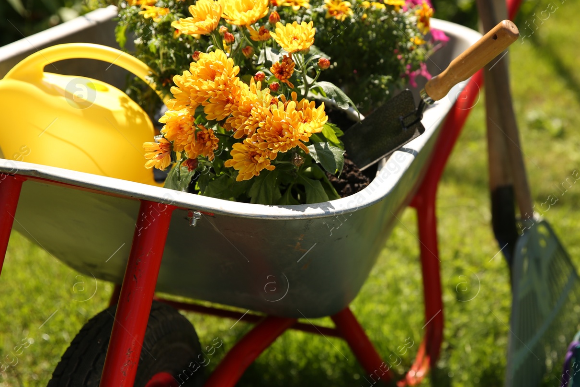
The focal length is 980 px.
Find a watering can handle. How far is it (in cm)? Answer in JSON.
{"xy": [77, 51], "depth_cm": 111.8}
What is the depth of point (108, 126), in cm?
109.8
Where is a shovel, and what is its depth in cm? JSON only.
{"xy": [406, 110], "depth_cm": 112.7}
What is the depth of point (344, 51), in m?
1.22
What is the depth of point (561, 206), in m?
1.89
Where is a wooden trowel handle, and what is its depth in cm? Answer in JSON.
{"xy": [472, 59], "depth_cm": 106.0}
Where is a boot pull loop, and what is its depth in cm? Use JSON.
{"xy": [567, 372], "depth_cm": 134.4}
